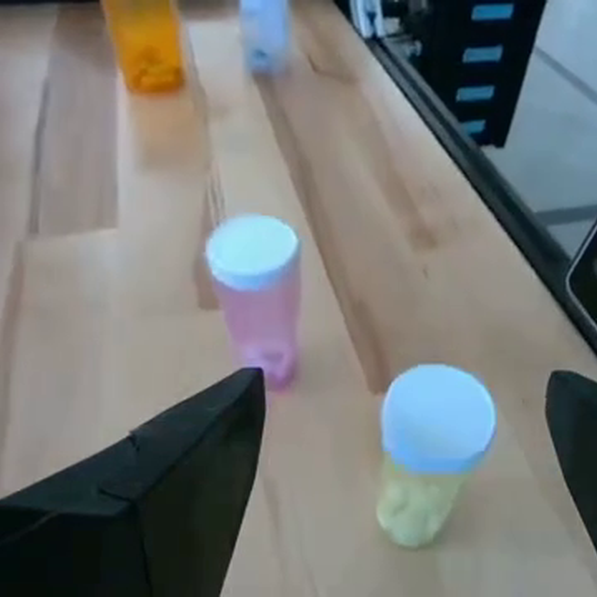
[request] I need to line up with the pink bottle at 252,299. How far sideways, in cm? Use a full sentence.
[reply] The sideways correction needed to align the end effector with the pink bottle at 252,299 is 4.4 cm to the left.
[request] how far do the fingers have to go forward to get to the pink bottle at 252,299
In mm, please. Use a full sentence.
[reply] Looking down the gripper's axis, the fingertips are behind the pink bottle at 252,299 by 53 mm.
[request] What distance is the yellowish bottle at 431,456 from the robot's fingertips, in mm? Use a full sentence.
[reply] The separation between the fingertips and the yellowish bottle at 431,456 measures 18 mm.
